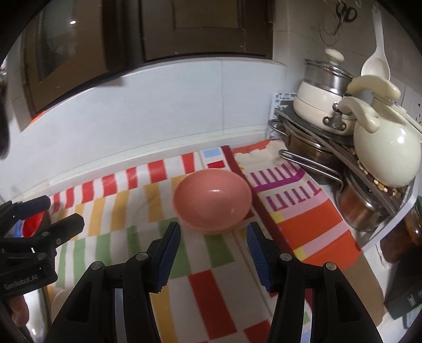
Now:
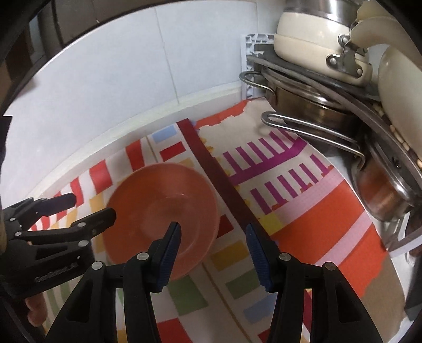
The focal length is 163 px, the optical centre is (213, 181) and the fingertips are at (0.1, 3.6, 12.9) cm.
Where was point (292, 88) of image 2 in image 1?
[299, 136]
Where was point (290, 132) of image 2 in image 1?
[295, 165]
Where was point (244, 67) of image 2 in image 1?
[271, 116]
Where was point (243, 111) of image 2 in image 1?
[265, 147]
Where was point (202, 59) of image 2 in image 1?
[245, 106]
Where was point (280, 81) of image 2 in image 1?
[293, 130]
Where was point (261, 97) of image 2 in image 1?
[279, 139]
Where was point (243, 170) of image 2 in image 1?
[262, 185]
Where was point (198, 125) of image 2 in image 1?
[235, 152]
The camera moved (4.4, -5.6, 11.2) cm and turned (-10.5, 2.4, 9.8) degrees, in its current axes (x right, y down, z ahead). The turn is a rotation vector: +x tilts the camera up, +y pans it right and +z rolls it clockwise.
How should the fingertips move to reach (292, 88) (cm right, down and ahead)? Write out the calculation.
Same point in image 1: (299, 136)
Lens distortion: too large to triangulate
Depth by eye ≈ 17.0 cm
Right of the camera ≈ 10.5 cm
Down from the camera ≈ -12.3 cm
Offset = (right, down, depth) - fingertips = (10.5, -12.3, 17.0) - (0.1, 3.6, 12.9) = (10.4, -15.9, 4.1) cm
Is that point where the fingertips would close? no
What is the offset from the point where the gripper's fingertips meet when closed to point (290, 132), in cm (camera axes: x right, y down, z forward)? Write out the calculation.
Same point in image 1: (295, 165)
Lens distortion: large, but it mostly cancels out here
With the camera's turn undone = (295, 165) rotated by (10.5, -2.4, -9.8) degrees = (283, 121)
Parallax in y = 121 - 132 = -11 px
Pixels from centre = 121 - 181 = -60 px
Depth = (focal length · move down - pixels from centre · move ahead) / parallax = (163 · (-5.6) - (-60) · 11.2) / (-11) = (-912.8 - (-672)) / (-11) = -240.8 / (-11) = 21.9 cm
Right of the camera ≈ 11.7 cm
Down from the camera ≈ -7.4 cm
Offset = (right, down, depth) - fingertips = (11.7, -7.4, 21.9) - (0.1, 3.6, 12.9) = (11.6, -11.0, 9.0) cm
Is that point where the fingertips would close? no
